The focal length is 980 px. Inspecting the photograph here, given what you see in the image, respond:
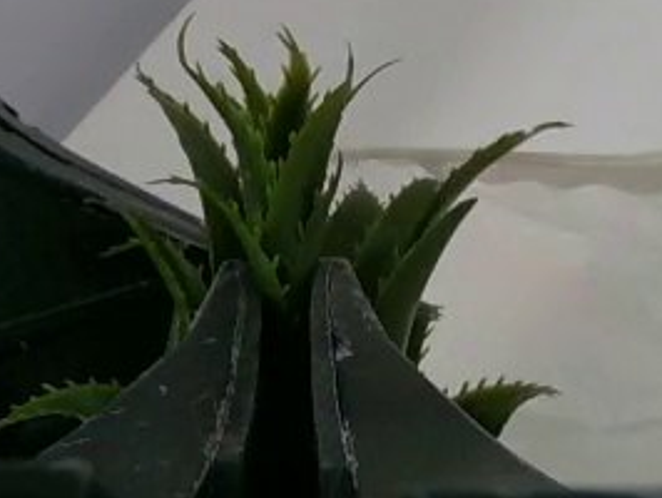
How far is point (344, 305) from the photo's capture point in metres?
0.12

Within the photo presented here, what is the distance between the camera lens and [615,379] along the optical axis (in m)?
0.39

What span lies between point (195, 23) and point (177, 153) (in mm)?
131

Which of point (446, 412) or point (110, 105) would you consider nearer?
point (446, 412)

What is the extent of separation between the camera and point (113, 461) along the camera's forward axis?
7.8 centimetres

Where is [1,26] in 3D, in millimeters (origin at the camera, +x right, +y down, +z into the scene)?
(-248, -168, 716)

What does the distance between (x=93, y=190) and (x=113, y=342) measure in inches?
1.13

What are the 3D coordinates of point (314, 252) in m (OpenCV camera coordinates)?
(-0.002, 0.000, 0.142)

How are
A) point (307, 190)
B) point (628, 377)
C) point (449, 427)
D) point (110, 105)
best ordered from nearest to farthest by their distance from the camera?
point (449, 427), point (307, 190), point (628, 377), point (110, 105)

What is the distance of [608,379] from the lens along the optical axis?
1.287 ft

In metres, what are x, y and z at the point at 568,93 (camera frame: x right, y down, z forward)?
(0.119, -0.078, 0.486)

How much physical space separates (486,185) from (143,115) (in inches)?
11.28

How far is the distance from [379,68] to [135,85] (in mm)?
216

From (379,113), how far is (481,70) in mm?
62

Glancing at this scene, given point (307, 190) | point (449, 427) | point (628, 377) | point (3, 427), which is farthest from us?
point (628, 377)

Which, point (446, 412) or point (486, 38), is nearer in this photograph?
point (446, 412)

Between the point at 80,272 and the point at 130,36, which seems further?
the point at 130,36

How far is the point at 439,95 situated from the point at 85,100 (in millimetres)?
361

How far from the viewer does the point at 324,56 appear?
604 mm

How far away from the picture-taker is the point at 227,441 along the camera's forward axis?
84mm

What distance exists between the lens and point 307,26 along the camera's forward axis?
63.3 cm

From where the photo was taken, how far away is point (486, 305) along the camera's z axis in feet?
1.45

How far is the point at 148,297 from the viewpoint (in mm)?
186
